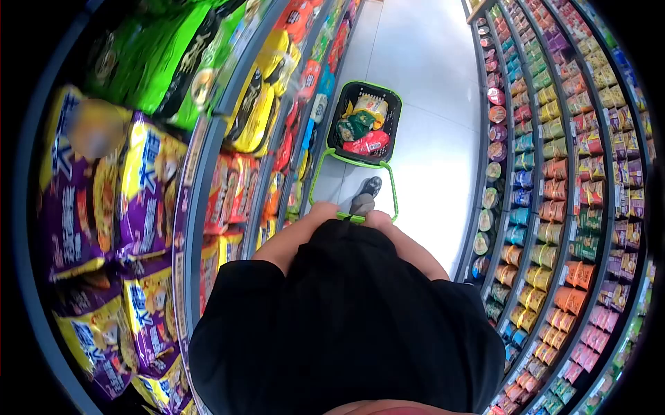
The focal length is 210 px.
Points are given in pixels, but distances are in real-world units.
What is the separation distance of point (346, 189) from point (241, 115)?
1151 millimetres

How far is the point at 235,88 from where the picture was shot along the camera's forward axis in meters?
0.32

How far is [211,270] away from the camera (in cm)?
45.7

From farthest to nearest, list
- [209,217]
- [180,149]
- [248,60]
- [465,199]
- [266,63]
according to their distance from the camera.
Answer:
[465,199]
[266,63]
[209,217]
[248,60]
[180,149]

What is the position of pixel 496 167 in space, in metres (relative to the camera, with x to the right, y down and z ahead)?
(1.234, -0.342, 1.286)

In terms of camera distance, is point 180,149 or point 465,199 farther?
point 465,199

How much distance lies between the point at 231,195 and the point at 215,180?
0.275 ft

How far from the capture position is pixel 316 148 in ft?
4.37

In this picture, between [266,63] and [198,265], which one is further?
[266,63]

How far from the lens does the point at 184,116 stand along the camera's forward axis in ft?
0.77

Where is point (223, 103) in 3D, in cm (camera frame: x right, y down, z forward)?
(-20.8, -19.7, 31.2)

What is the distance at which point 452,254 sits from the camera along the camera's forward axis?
166.7 cm

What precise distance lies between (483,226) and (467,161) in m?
0.60

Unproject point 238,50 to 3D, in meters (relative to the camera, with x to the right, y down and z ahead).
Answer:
(-0.188, -0.307, 0.285)

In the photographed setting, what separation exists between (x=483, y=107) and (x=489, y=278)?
1458 mm

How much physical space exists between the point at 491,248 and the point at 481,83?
1.53 meters

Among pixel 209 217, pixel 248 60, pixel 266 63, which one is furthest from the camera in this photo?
pixel 266 63

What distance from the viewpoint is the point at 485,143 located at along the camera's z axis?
1.42 meters

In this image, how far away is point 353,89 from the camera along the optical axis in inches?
46.07

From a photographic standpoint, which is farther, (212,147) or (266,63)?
(266,63)

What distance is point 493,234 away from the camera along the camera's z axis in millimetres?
1298

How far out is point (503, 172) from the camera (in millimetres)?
1259

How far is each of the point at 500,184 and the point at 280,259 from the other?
1757 millimetres
